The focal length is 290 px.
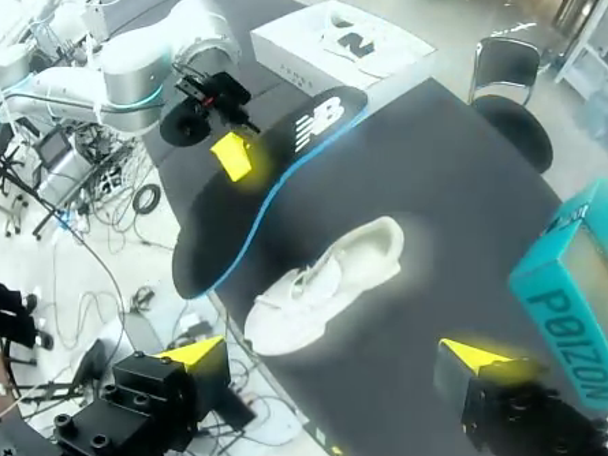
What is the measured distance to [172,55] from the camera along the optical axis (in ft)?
0.989

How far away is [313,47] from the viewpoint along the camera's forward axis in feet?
2.309

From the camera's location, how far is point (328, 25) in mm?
623

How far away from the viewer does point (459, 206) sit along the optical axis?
0.499 meters

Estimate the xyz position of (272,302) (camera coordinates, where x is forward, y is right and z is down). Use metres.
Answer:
(0.414, -0.048, 0.108)

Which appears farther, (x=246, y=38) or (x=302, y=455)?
(x=302, y=455)

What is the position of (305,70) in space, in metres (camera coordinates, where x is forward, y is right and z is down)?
(0.572, -0.005, -0.348)

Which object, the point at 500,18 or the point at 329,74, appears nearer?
the point at 329,74

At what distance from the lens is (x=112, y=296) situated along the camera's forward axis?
1.323 metres

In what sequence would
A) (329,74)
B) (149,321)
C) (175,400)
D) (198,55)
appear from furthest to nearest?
(149,321) → (329,74) → (198,55) → (175,400)

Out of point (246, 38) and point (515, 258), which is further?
point (246, 38)

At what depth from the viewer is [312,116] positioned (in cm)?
24.2

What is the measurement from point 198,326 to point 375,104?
3.368 feet

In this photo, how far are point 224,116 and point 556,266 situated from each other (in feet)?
1.580

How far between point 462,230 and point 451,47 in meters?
2.219

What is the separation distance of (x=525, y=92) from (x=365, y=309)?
2.217 metres

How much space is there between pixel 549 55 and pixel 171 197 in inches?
129.44

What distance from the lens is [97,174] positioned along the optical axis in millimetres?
1582

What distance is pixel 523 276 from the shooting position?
1.254 ft

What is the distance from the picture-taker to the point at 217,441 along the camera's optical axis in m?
0.868

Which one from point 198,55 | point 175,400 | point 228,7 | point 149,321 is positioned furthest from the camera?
point 149,321

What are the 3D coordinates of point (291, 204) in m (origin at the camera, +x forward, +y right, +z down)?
(0.536, -0.023, -0.044)
